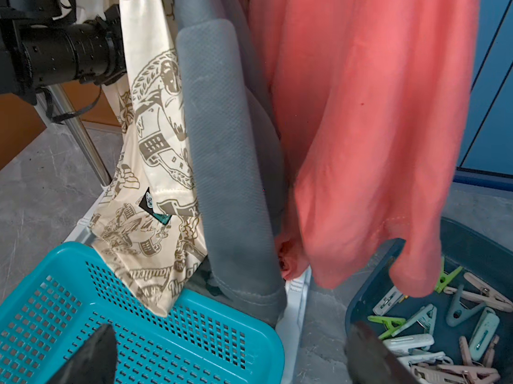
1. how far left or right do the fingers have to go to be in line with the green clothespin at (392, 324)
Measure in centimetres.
21.7 centimetres to the right.
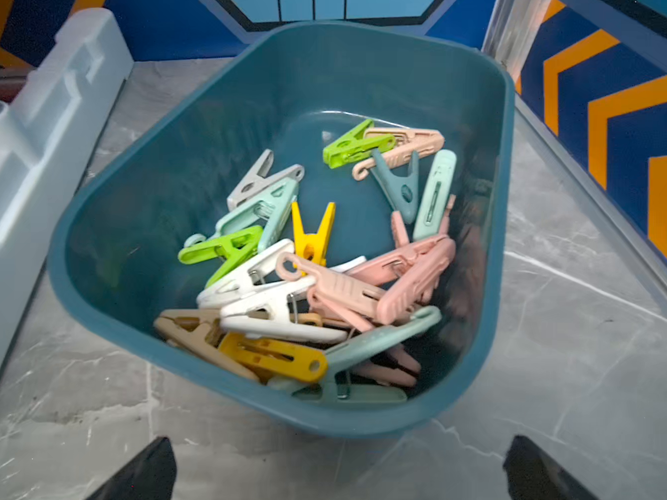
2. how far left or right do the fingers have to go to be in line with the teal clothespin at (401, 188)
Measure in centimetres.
3.6 centimetres to the right.
